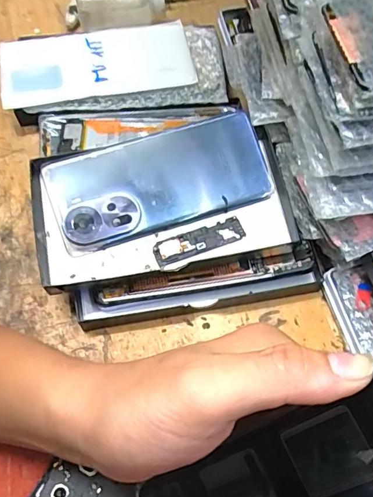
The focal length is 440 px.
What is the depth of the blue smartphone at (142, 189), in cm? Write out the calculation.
Edges: (53, 212), (260, 148)
Physical span across the view ≈ 16.0 cm
Span in pixels = √((260 − 53)² + (212 − 148)²) = 217 px
Distance from the camera = focal length × physical span ÷ span in pixels = 440 × 16.0 ÷ 217 = 32.4 cm
